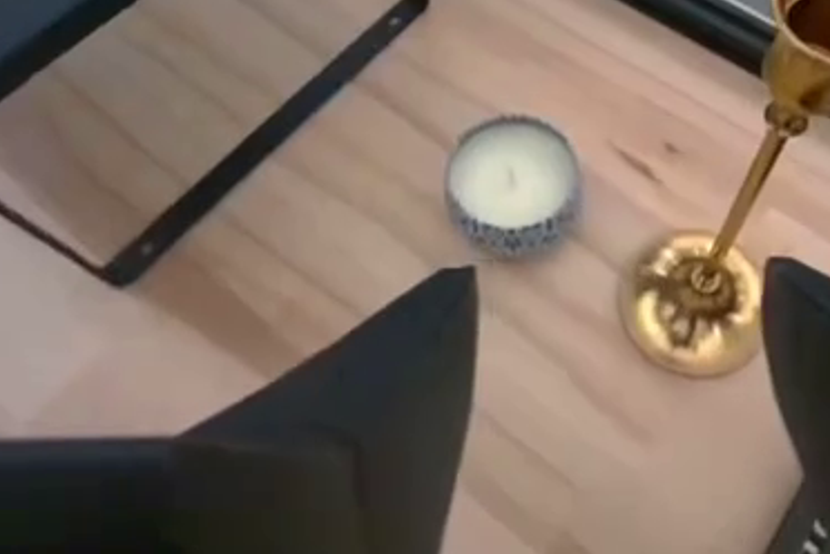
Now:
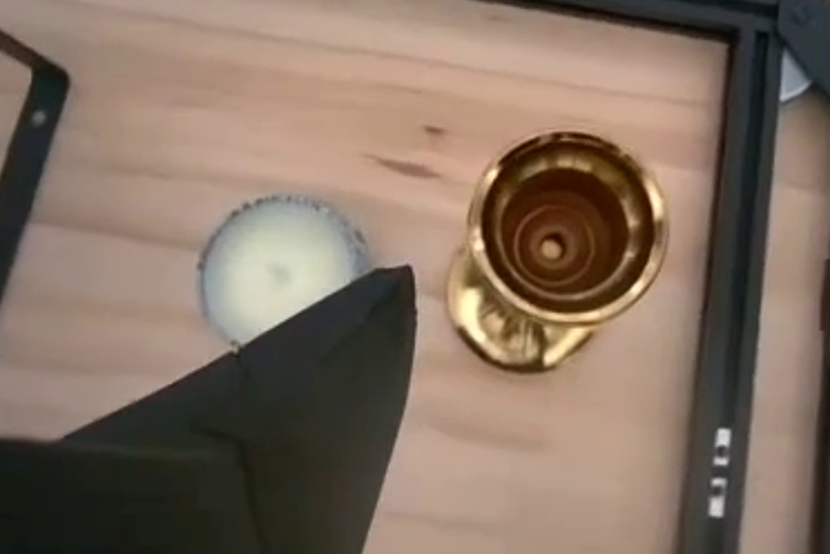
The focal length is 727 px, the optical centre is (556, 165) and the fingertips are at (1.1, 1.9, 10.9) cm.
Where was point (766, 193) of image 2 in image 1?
out of view
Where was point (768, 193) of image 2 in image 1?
out of view
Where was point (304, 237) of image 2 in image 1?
[540, 162]
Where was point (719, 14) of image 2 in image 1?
out of view
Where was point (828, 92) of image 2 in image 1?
out of view
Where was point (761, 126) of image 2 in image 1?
out of view
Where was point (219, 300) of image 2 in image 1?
[460, 182]
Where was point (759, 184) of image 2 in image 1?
out of view
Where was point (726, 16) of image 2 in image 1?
out of view
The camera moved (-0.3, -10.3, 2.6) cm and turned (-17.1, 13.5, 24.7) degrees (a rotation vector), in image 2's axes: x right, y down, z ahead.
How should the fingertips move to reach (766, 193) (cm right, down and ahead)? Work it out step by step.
Match in image 1: out of view, so can't triangulate
Estimated depth ≈ 30.5 cm
Right of the camera = (x - centre x) * depth / focal length = (766 - 556) * 30.5 / 727 = 8.8 cm
Down from the camera = (y - centre y) * depth / focal length = (193 - 165) * 30.5 / 727 = 1.2 cm
Offset = (right, down, depth) - fingertips = (8.8, 1.2, 30.5) - (1.1, 1.9, 10.9) = (7.7, -0.7, 19.6) cm
Would closing now pinch that exact spot? no
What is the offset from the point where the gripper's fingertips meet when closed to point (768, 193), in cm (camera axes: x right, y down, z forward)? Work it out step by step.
Match in image 1: out of view, so can't triangulate
Estimated depth ≈ 30.5 cm
Right of the camera = (x - centre x) * depth / focal length = (768 - 556) * 30.5 / 727 = 8.9 cm
Down from the camera = (y - centre y) * depth / focal length = (193 - 165) * 30.5 / 727 = 1.2 cm
Offset = (right, down, depth) - fingertips = (8.9, 1.2, 30.5) - (1.1, 1.9, 10.9) = (7.8, -0.7, 19.6) cm
Would closing now pinch that exact spot? no
